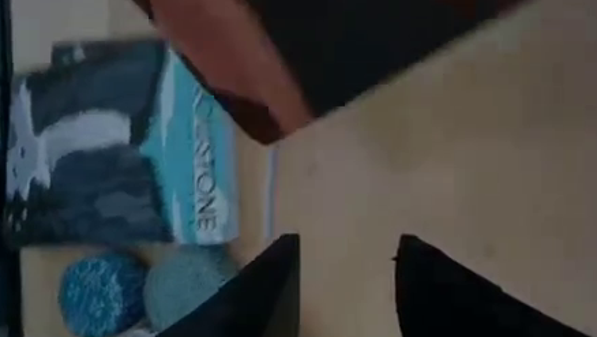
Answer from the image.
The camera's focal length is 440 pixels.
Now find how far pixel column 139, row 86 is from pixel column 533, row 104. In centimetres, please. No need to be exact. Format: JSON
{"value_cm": 28}
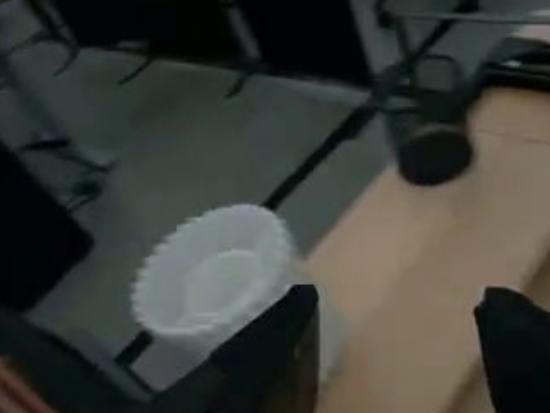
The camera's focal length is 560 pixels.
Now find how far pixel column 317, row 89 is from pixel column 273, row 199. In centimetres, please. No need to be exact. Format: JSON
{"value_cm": 69}
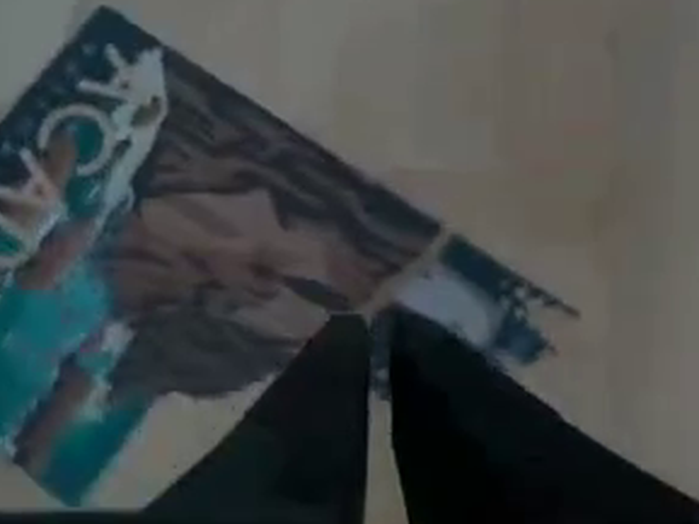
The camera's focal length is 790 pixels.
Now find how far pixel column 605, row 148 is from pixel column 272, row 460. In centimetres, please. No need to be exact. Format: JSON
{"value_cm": 27}
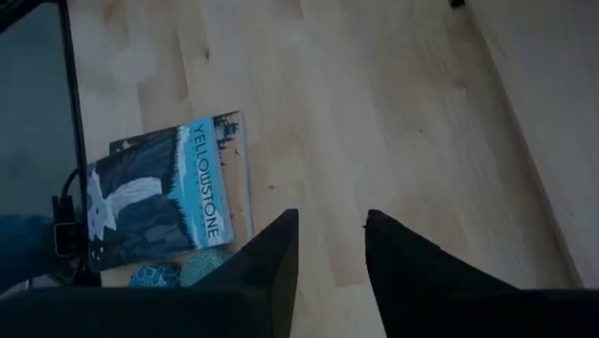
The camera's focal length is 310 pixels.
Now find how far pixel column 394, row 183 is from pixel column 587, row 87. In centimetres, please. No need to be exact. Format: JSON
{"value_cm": 16}
